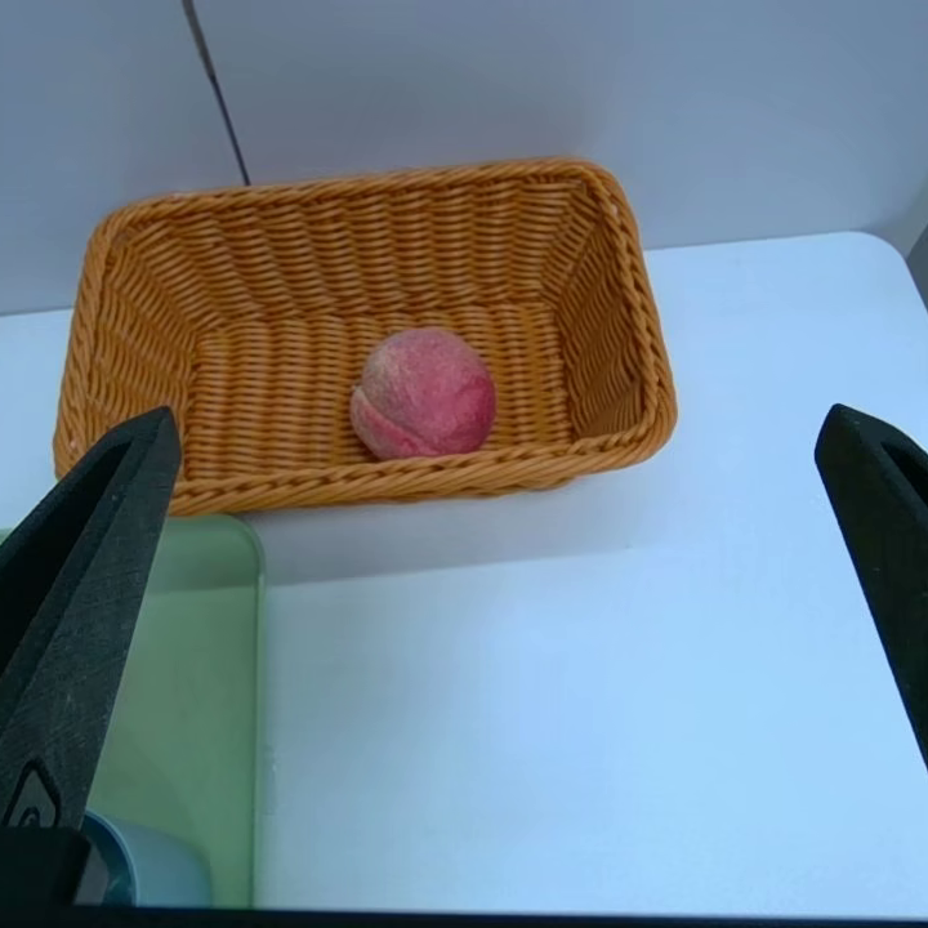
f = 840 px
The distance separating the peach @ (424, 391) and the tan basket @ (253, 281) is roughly 16.0 cm.
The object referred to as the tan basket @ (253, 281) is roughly 29.5 cm long.
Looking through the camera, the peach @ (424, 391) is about 40.6 cm away.
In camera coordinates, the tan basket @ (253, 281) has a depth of 50.3 cm.
